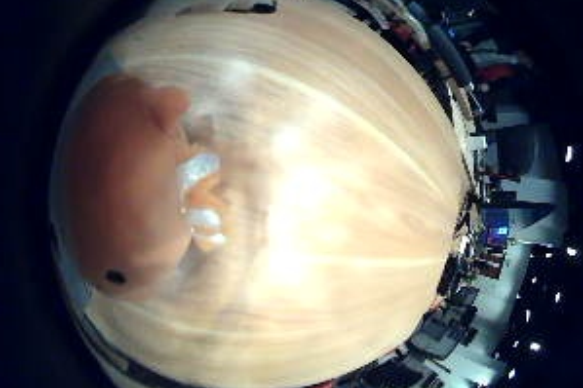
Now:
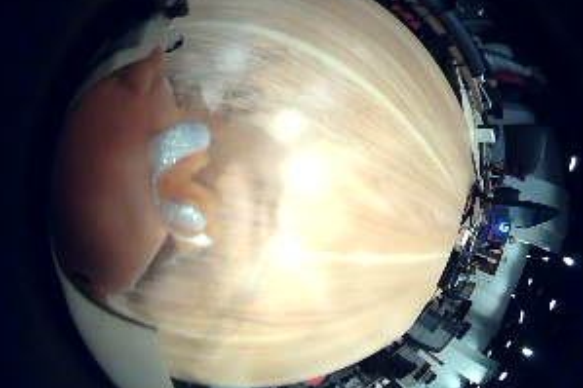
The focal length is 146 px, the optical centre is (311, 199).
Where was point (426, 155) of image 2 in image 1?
[411, 168]
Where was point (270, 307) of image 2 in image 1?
[274, 306]
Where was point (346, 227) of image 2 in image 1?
[338, 234]
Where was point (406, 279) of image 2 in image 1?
[401, 284]
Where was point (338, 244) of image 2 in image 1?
[332, 250]
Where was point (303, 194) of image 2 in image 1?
[301, 207]
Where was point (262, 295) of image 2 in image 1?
[267, 295]
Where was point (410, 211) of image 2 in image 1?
[398, 219]
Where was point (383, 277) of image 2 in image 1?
[377, 281]
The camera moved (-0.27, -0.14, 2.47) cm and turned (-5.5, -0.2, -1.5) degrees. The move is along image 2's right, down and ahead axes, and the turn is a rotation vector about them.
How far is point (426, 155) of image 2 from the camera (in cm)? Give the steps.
In image 1: (411, 168)
Lens distortion: too large to triangulate
Depth by eye ≈ 16.6 cm
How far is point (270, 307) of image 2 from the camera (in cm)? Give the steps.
In image 1: (274, 306)
Lens distortion: too large to triangulate
Depth by eye ≈ 10.8 cm
